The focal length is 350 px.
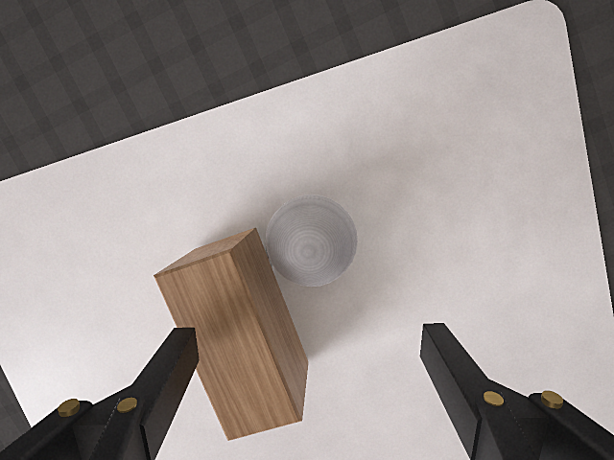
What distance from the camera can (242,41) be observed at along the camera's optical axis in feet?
0.519

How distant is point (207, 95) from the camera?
0.164 metres

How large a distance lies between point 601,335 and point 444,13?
0.171 meters

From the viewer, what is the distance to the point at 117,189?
0.174 meters

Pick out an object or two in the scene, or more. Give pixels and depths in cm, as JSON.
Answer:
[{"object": "block", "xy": [239, 333], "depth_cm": 13.5}, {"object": "ball", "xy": [311, 241], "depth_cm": 13.2}]

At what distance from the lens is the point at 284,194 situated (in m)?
0.169

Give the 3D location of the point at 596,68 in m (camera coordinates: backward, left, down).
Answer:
(-0.151, -0.126, -0.070)

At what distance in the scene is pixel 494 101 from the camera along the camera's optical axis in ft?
0.507

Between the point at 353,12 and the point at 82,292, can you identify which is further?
the point at 82,292

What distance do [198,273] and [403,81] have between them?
121 millimetres

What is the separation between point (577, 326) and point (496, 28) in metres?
0.146

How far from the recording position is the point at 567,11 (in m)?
0.147

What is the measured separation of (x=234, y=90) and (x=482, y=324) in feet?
0.546

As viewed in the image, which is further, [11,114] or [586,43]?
[11,114]

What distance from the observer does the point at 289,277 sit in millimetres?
142

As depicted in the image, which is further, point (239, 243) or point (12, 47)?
point (12, 47)

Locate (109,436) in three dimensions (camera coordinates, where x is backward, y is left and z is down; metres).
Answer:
(-0.080, 0.045, 0.048)

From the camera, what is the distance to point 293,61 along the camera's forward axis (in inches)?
6.23
